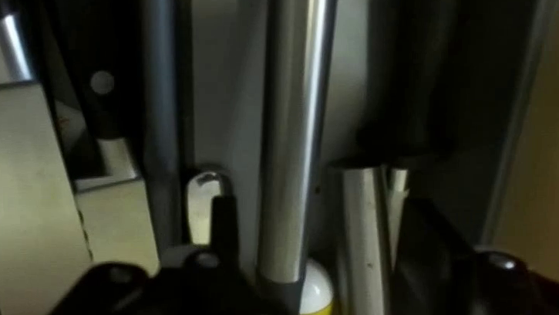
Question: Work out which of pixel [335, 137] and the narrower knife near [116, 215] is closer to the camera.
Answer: the narrower knife near [116, 215]

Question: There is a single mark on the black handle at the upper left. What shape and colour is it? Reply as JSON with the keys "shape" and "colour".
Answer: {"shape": "round", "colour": "grey"}

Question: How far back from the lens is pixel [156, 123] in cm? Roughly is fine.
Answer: ~18 cm

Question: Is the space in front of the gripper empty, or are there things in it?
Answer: It has several things in it.

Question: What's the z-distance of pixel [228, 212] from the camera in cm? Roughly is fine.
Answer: ~15 cm

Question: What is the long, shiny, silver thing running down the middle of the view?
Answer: A metal rod or handle

